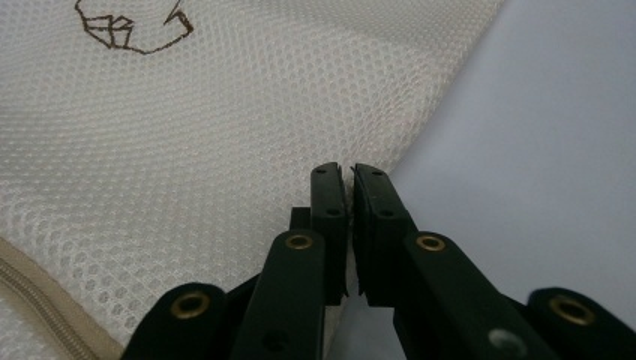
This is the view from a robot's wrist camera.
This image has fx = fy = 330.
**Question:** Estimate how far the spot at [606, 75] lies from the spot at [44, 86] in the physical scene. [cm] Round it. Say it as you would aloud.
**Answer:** twenty-seven centimetres

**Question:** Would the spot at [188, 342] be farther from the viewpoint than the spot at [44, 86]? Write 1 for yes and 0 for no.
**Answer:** 0

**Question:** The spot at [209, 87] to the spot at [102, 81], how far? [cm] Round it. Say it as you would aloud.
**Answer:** five centimetres

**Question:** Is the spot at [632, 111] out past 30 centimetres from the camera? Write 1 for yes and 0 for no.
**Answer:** 0

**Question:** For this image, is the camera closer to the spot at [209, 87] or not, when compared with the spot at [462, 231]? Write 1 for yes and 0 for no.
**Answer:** 0

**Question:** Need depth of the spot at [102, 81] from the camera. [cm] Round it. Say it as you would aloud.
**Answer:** sixteen centimetres

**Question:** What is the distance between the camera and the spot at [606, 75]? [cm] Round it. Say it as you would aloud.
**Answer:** fifteen centimetres

